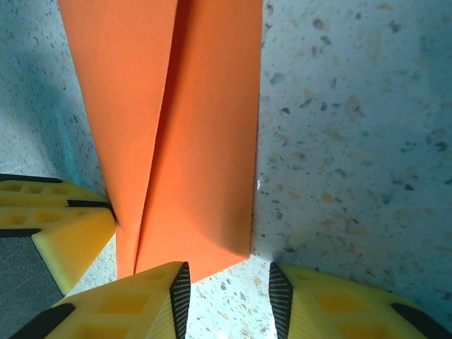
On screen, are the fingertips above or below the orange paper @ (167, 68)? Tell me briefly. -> In the frame, the fingertips are below the orange paper @ (167, 68).
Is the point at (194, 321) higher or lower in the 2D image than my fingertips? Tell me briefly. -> In the 2D image, the point at (194, 321) appears lower than the fingertips.
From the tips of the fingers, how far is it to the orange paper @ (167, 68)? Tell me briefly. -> roughly 7.2 cm
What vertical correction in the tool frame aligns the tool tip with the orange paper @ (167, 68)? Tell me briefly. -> It's 6.3 cm up in the gripper's frame.
